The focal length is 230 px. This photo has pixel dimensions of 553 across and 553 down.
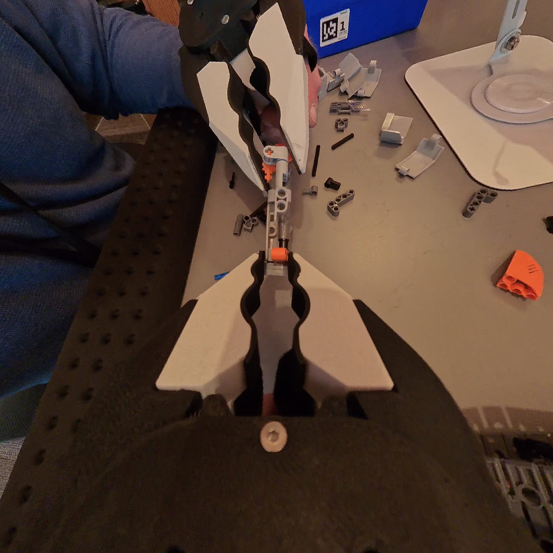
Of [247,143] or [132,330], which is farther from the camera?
[132,330]

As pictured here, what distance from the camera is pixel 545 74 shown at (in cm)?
25.5

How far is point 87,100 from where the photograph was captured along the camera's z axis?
1.026 feet

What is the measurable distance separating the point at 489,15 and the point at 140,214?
544 mm

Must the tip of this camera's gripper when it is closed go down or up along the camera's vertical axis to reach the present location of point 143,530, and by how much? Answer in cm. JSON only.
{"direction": "down", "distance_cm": 5.6}

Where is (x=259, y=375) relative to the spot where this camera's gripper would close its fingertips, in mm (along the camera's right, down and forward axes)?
(-14, 93, 32)

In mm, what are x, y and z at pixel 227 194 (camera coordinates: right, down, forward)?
(-58, -96, 273)

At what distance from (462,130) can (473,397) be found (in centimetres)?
26.4

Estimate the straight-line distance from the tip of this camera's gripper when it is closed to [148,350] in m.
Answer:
0.10

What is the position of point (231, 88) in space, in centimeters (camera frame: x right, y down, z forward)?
(-3.0, -12.7, 15.6)

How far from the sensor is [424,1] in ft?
1.04

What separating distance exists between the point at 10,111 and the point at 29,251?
0.380 feet

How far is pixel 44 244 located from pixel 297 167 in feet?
0.81

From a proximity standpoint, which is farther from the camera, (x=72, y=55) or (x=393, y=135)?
(x=72, y=55)

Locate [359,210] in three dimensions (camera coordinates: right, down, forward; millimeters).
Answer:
(84, -66, 234)

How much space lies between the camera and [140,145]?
0.58 metres

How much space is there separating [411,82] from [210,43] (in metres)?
0.27

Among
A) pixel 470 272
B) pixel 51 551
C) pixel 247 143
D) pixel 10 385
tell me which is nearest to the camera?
pixel 51 551

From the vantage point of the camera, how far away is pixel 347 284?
0.21 meters

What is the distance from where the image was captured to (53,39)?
256 millimetres

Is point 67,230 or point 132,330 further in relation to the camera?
point 67,230

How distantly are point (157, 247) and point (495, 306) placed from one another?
0.974 ft

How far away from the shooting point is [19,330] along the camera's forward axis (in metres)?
0.20

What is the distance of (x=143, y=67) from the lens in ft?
0.95

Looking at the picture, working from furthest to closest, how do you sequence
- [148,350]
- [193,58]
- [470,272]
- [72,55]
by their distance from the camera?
[72,55] > [470,272] > [193,58] > [148,350]

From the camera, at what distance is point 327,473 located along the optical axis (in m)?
0.04

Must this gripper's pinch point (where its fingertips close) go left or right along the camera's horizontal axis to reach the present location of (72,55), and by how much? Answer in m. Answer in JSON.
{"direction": "left", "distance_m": 0.240}
